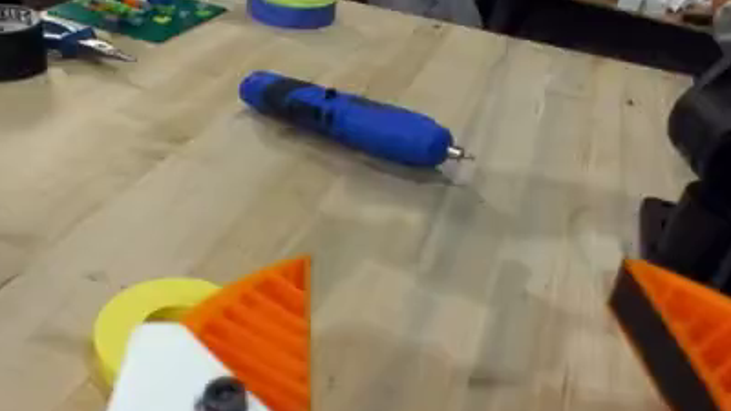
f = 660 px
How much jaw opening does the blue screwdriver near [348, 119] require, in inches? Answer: 1.8 inches
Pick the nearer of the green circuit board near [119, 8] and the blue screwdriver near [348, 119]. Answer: the blue screwdriver
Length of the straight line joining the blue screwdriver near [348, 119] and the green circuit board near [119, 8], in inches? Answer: 16.1 inches
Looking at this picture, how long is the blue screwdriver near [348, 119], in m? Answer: 0.225 metres
